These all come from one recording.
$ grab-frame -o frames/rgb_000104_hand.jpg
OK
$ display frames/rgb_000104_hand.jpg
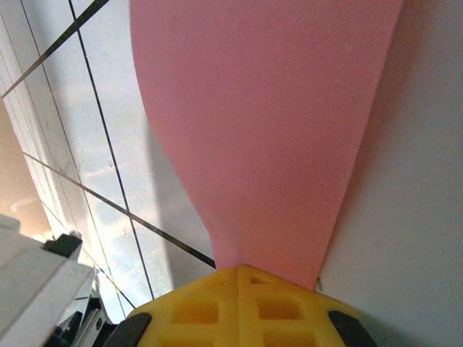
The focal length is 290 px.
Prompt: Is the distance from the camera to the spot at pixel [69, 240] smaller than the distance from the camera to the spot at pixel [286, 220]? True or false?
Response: False

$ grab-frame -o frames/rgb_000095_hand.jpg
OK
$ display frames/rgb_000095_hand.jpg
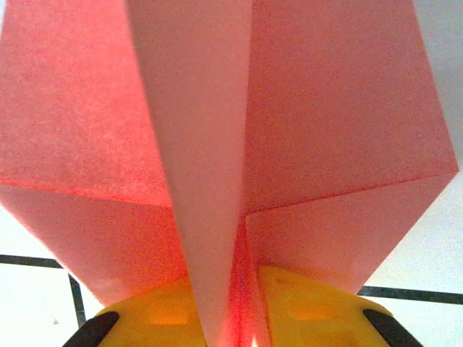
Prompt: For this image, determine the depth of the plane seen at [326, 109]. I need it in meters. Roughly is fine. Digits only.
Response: 0.08

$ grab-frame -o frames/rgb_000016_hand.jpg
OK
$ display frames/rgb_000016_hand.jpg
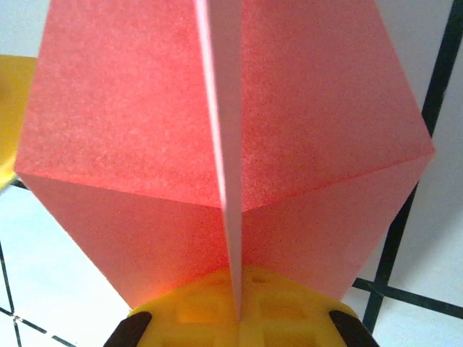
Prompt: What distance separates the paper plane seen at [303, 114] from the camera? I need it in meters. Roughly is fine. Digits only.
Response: 0.06

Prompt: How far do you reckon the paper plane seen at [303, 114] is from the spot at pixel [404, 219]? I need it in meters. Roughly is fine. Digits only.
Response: 0.05

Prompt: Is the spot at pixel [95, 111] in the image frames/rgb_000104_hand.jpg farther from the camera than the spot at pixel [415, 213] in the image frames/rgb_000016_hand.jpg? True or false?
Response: True

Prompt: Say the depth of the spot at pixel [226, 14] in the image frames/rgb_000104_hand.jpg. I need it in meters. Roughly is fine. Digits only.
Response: 0.06

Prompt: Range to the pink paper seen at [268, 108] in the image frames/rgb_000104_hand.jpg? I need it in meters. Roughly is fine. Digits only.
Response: 0.07

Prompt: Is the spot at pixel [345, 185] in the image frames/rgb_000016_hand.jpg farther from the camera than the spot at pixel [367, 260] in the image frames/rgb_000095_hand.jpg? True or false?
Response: False

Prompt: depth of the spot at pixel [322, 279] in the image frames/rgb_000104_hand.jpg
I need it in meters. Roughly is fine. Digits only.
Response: 0.07

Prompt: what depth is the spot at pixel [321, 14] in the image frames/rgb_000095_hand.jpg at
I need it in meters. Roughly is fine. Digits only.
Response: 0.07

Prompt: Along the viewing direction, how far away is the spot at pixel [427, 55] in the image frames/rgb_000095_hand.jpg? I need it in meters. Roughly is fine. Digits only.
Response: 0.07

